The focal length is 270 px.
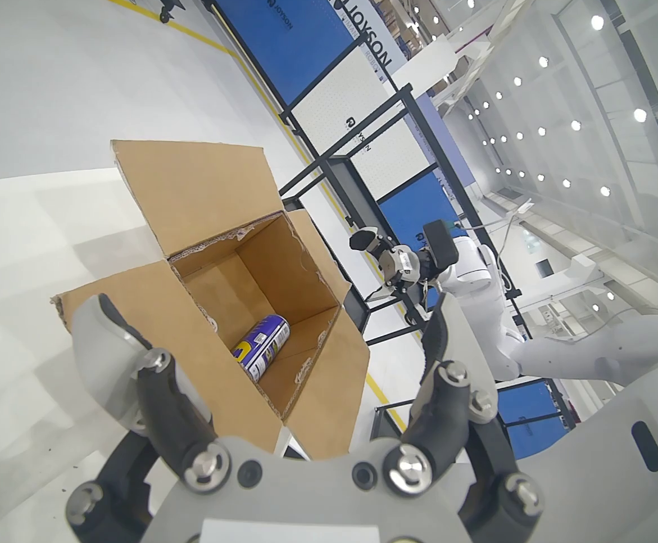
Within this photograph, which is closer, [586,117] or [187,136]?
[187,136]

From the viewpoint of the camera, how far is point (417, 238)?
10.311 feet

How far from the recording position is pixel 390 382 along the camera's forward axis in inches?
93.37

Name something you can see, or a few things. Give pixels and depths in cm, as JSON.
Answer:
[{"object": "blue spray can", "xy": [261, 346], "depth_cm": 44.9}]

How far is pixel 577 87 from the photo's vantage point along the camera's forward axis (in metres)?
3.819

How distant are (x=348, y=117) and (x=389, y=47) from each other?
51.74 inches

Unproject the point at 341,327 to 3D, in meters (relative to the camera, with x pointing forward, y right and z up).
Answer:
(0.524, 0.025, -0.109)

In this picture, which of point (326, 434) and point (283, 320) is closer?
point (326, 434)

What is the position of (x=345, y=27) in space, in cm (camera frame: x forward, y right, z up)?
(259.5, 16.2, 235.0)

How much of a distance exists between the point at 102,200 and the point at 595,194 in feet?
21.269

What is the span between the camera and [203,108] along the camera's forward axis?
1.923 m

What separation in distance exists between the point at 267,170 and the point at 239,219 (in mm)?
157

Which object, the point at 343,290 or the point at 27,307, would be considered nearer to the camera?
the point at 27,307

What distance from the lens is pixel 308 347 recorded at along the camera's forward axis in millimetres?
457

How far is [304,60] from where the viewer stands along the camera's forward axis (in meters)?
2.799

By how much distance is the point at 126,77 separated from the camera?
141.4cm

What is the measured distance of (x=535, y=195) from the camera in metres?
5.586

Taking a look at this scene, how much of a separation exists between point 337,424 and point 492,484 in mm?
348
